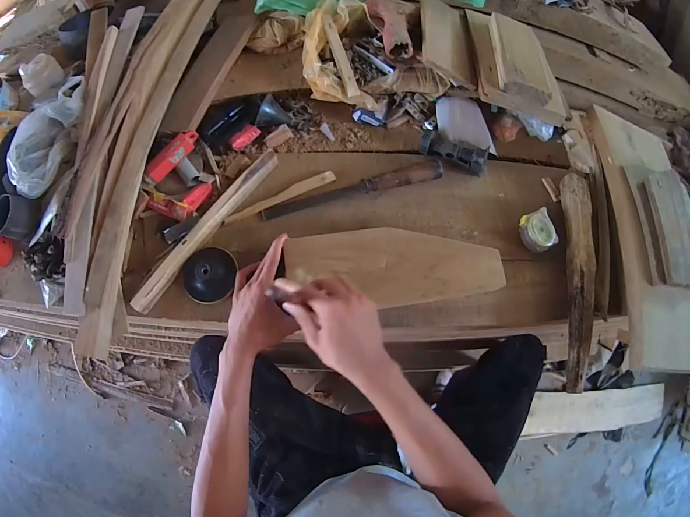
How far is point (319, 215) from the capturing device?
57.2 cm

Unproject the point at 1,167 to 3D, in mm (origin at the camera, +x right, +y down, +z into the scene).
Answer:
(-712, -199, 476)

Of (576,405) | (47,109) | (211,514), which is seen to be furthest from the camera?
(576,405)

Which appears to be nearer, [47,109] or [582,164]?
[47,109]

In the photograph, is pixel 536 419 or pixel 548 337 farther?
pixel 536 419

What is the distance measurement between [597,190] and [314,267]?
1.997 feet

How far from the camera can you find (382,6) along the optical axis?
575 millimetres

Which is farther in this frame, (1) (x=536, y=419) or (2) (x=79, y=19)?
(1) (x=536, y=419)

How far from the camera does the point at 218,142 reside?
594 mm

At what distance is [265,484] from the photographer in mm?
479

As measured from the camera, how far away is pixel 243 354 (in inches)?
17.62

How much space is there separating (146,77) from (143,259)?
14.10 inches

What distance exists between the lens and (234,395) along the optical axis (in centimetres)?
42.5

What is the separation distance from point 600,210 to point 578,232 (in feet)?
0.474

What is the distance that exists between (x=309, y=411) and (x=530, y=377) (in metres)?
0.404

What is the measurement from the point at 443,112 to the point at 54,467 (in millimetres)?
1761

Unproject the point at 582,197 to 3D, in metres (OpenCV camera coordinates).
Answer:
(0.435, -0.108, 0.541)

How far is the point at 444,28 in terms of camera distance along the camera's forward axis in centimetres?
59.6

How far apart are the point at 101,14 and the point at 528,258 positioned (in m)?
1.058

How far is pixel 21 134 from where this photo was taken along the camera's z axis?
0.471 metres

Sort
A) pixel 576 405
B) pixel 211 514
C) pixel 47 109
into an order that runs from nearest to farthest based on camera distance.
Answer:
1. pixel 211 514
2. pixel 47 109
3. pixel 576 405

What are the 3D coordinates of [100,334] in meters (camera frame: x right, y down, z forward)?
(-0.384, 0.125, 0.466)

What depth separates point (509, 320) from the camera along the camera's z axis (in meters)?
0.532
